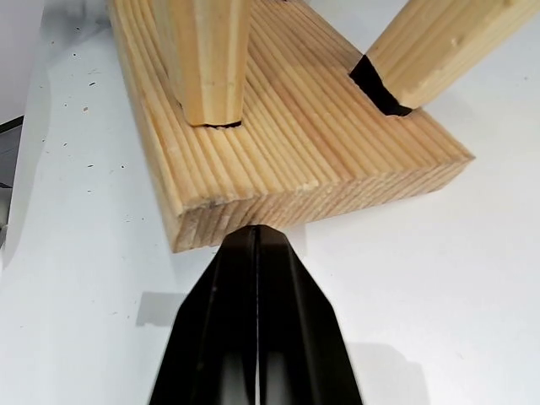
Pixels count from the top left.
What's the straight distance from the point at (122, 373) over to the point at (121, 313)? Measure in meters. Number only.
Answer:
0.026
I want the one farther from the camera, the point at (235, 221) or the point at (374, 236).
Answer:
point at (374, 236)
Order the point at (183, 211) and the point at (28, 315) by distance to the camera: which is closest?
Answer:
point at (183, 211)
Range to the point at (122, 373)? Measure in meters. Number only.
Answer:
0.110
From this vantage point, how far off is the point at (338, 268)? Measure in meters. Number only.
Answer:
0.126
